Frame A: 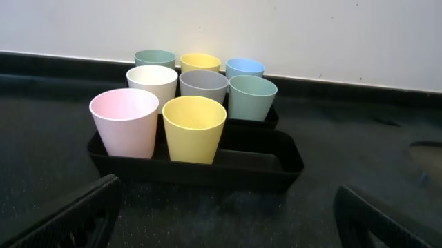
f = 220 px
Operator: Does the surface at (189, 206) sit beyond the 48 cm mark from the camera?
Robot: No
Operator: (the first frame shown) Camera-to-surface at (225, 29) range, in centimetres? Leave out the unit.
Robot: 44.1
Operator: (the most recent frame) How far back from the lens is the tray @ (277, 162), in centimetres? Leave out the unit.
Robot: 32.9
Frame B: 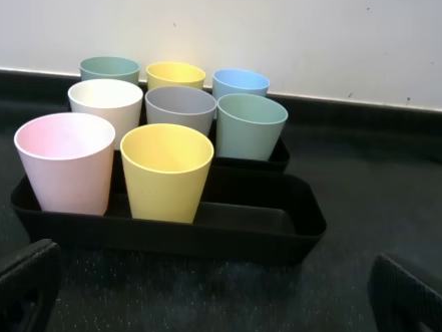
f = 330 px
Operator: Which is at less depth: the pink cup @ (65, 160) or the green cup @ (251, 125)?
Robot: pink cup
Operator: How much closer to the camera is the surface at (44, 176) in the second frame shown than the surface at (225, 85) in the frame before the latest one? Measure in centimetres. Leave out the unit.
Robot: 10.3
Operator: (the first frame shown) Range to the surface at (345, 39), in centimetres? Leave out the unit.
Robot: 47.4
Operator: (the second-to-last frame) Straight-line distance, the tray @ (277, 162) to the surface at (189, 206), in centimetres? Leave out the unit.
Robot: 14.7
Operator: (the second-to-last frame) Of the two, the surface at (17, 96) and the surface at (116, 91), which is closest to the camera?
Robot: surface at (116, 91)
